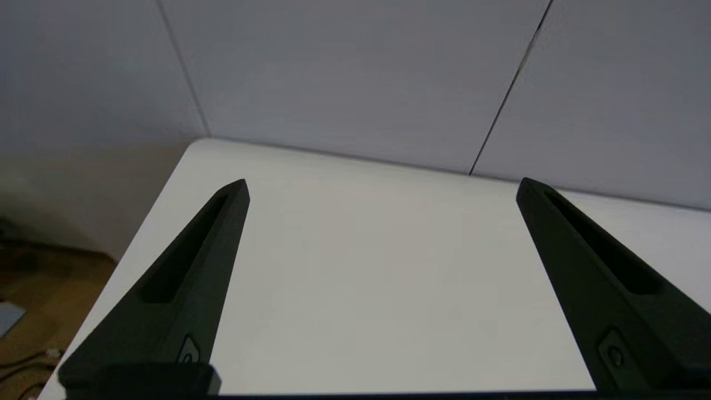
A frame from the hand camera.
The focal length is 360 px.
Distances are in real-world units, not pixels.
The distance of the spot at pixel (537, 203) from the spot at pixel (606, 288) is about 3.8 cm.
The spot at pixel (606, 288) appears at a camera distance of 8.0 cm.
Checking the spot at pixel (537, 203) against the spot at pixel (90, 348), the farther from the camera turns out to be the spot at pixel (537, 203).
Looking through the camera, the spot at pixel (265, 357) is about 37.6 cm away.
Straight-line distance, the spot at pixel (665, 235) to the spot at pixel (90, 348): 64.7 cm.
